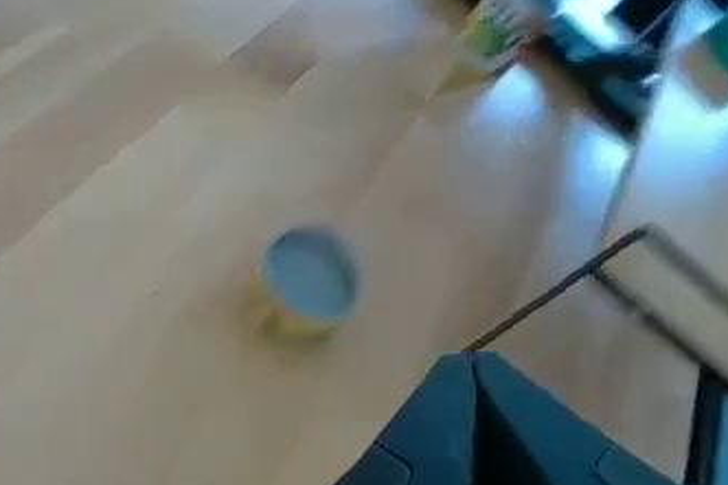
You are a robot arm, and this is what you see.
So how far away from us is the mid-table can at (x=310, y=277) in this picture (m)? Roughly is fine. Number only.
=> 0.43
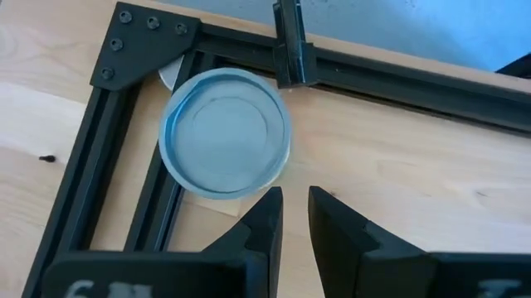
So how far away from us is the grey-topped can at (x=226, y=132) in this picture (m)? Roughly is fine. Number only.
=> 0.13
